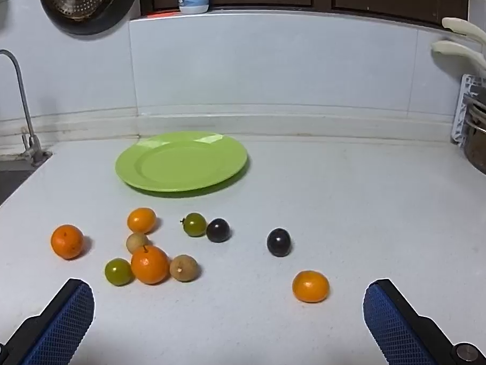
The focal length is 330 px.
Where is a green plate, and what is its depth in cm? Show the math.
Pixel: (177, 161)
Endpoints: (115, 167), (246, 156)
Span in pixels = sqrt((246 - 115)**2 + (167 - 156)**2) = 131 px
Actual span ~ 21.7 cm
Distance = focal length * actual span / span in pixels = 330 * 21.7 / 131 = 54.7 cm
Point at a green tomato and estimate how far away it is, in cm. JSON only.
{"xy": [118, 270], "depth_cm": 31.4}
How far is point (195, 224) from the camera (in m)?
0.38
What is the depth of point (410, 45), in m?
0.56
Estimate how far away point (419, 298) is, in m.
0.28
